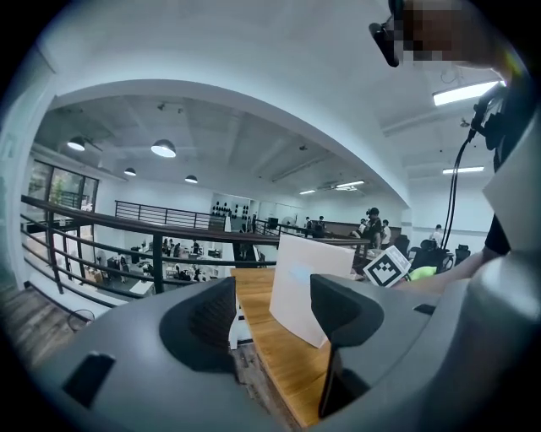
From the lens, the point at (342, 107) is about 1.40 meters away.
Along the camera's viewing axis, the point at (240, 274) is 0.74 meters out.
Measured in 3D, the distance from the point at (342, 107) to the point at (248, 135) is 2.79 meters.
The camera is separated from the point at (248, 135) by 3.45 meters.
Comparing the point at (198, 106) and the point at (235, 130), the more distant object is the point at (235, 130).
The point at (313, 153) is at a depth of 3.81 meters.
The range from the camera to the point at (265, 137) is 3.44 meters.
